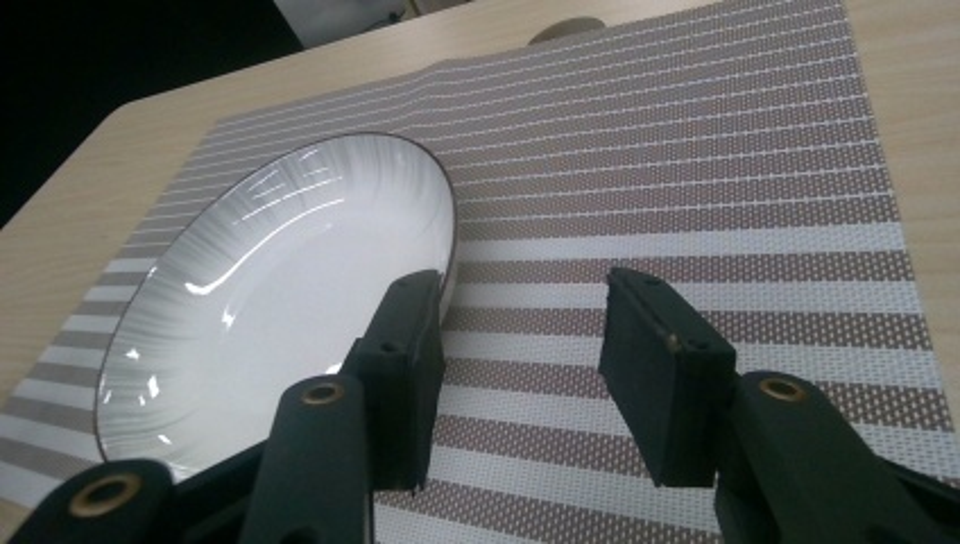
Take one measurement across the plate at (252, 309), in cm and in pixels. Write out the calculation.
True size ≈ 17.9 cm
Edge pixels: (95, 423), (442, 172)
Size in the image = √((442 - 95)² + (423 - 172)²) = 428 px
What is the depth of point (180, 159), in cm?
41.3
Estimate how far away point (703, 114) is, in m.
0.220
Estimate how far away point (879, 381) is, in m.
0.138
